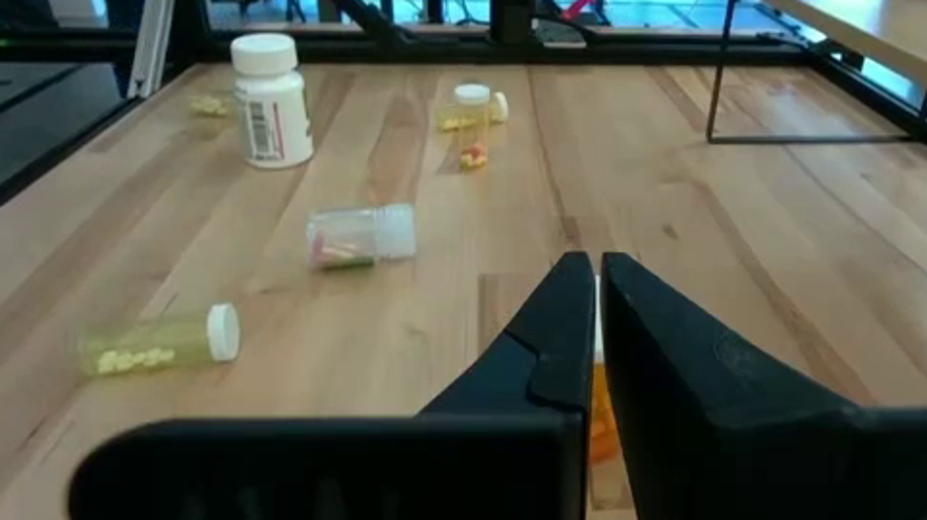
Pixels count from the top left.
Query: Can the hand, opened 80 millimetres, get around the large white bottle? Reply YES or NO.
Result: YES
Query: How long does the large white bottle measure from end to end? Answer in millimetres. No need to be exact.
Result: 102 millimetres
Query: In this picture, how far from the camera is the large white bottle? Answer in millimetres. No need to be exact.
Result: 457 millimetres
